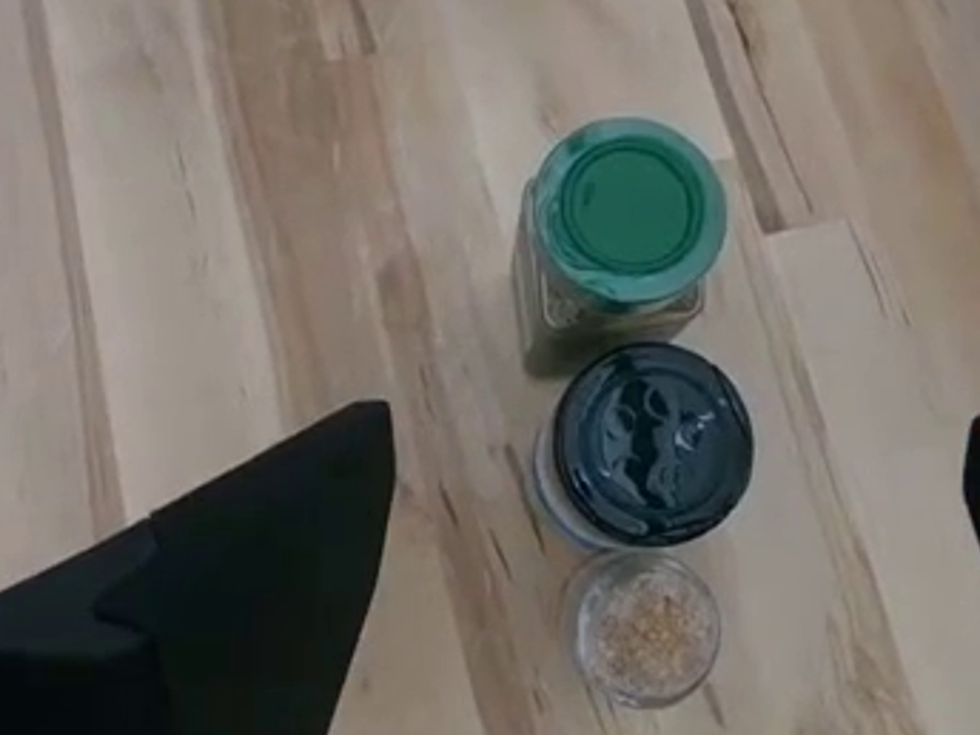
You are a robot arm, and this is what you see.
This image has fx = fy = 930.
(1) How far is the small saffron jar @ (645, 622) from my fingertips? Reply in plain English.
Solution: The distance from the fingertips to the small saffron jar @ (645, 622) is 14.0cm.
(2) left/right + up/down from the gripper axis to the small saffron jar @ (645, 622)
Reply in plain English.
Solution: To center the small saffron jar @ (645, 622) on the tool axis, the gripper moves 0.1cm to the right and 10.5cm down.
